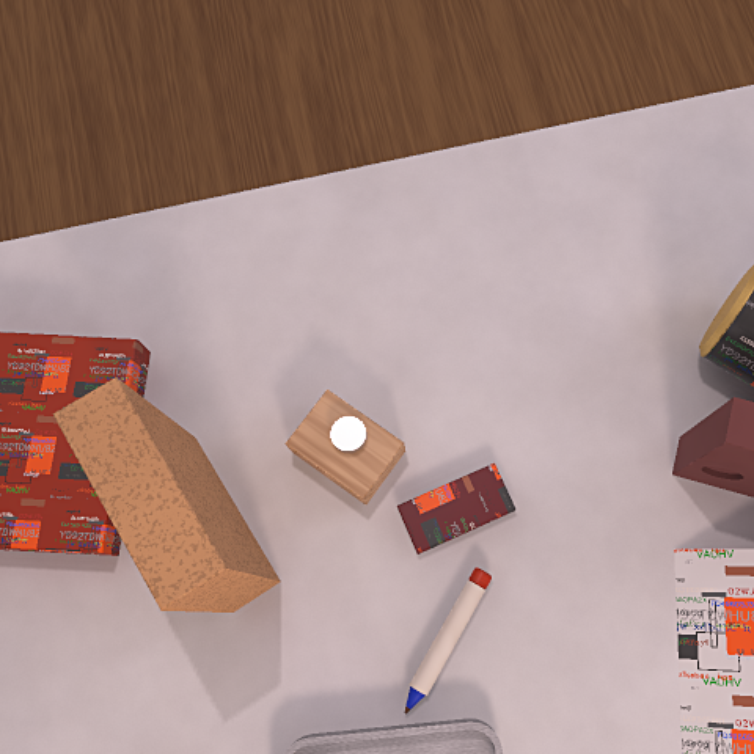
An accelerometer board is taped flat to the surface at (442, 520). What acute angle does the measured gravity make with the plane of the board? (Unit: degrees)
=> approximately 90°
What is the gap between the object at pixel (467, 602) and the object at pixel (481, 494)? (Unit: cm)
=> approximately 2.3 cm
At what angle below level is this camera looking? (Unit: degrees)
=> approximately 74°
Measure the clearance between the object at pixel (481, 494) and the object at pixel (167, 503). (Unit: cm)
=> approximately 8.6 cm
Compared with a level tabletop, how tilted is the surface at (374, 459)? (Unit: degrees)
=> approximately 0°
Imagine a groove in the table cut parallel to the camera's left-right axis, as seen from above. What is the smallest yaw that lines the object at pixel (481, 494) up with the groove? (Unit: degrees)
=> approximately 23°
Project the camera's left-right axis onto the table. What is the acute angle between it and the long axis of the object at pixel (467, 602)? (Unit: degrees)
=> approximately 58°
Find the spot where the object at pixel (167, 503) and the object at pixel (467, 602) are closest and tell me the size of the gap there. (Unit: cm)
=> approximately 10.3 cm
